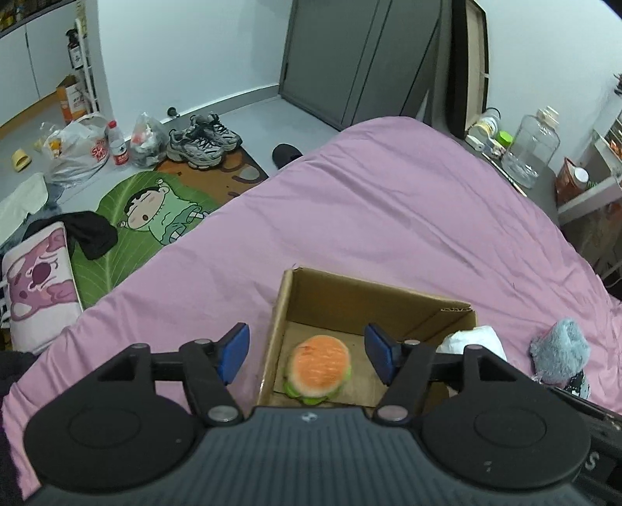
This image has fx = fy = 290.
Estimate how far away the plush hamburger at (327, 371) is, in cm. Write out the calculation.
True size ~ 5.4 cm
Endpoints: (285, 366), (351, 374)
Size in pixels = sqrt((351 - 285)**2 + (374 - 366)**2) = 66 px
Depth = focal length * true size / size in pixels = 290 * 5.4 / 66 = 23.7 cm
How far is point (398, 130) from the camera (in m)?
0.505
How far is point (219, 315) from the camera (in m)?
0.267
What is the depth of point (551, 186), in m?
0.646
